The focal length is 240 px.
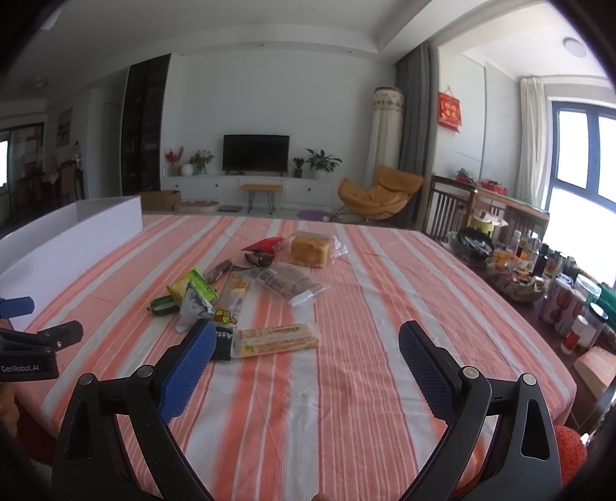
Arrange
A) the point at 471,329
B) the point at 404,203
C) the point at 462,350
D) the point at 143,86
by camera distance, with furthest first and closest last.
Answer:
the point at 143,86, the point at 404,203, the point at 471,329, the point at 462,350

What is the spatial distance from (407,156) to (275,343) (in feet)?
8.815

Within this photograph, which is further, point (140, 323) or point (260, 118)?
point (260, 118)

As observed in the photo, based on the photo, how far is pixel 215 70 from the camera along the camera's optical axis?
2295 millimetres

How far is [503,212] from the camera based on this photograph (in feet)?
6.997

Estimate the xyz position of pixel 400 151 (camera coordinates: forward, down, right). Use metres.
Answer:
(2.448, -1.208, 1.133)

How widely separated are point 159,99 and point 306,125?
2.095 m

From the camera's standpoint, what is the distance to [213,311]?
264mm

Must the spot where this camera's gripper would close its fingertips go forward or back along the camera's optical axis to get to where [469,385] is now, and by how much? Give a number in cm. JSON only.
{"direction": "back", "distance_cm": 7.5}

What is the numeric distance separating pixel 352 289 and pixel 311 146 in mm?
2763

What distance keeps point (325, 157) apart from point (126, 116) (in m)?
3.015

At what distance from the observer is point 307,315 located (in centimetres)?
30.7

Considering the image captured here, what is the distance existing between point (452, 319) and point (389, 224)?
7.721 ft

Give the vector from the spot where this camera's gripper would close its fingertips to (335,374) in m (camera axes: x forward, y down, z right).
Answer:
(0.089, 0.085, 0.031)

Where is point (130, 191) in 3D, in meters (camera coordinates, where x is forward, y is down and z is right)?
(2.719, -0.921, -2.563)

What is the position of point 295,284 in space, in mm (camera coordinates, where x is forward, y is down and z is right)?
(338, 44, -12)

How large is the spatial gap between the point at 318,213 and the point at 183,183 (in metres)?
1.803

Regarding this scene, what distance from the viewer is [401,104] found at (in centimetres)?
221.0

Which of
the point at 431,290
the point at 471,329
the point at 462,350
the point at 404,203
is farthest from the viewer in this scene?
the point at 404,203

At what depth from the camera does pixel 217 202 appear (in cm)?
274.4

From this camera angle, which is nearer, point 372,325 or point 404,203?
point 372,325

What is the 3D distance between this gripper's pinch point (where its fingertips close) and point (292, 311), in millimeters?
188

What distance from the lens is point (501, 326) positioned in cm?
28.0

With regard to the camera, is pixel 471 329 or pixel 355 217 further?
pixel 355 217

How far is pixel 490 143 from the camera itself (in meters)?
1.903

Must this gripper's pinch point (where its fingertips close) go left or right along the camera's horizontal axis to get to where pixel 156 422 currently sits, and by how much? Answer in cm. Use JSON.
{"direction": "left", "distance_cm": 4.0}

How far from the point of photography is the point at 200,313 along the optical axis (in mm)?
240
